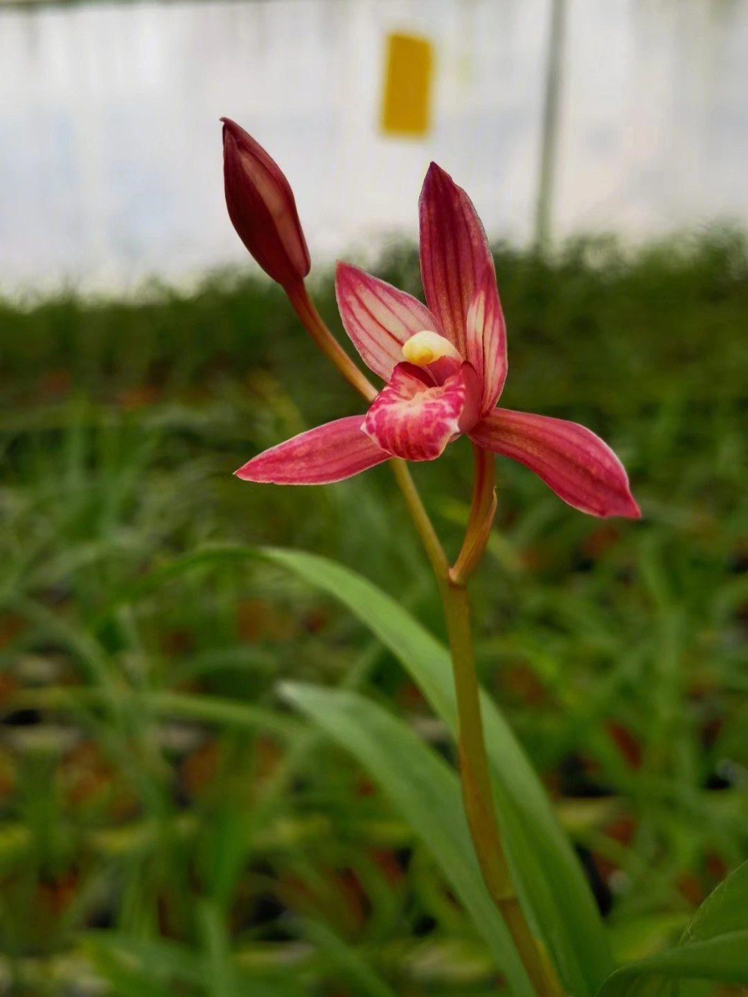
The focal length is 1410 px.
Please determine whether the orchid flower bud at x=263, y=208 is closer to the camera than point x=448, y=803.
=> Yep.
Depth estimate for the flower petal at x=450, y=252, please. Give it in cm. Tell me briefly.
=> The flower petal at x=450, y=252 has a depth from the camera of 18.0 centimeters.
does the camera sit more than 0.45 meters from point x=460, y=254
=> Nope.
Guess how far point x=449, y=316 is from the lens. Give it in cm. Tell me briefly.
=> The camera sees point x=449, y=316 at a depth of 18.4 centimeters.
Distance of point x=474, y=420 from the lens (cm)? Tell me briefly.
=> Measured from the camera, point x=474, y=420 is 17.6 centimeters away.
